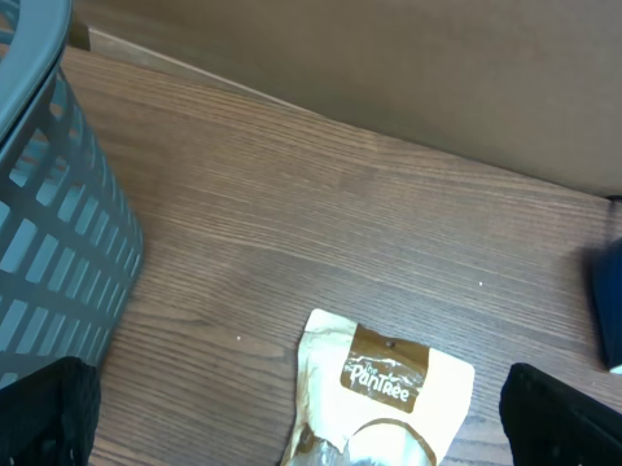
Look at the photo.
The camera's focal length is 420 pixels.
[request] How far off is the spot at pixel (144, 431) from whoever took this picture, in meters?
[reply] 0.358 m
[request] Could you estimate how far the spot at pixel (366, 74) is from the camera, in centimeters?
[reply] 43.7 cm
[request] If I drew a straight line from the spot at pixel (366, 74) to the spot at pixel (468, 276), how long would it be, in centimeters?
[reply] 23.0 cm
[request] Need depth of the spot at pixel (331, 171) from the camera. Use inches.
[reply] 18.1 in
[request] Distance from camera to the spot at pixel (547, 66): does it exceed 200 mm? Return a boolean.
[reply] true
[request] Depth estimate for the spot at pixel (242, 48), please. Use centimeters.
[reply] 47.5 cm
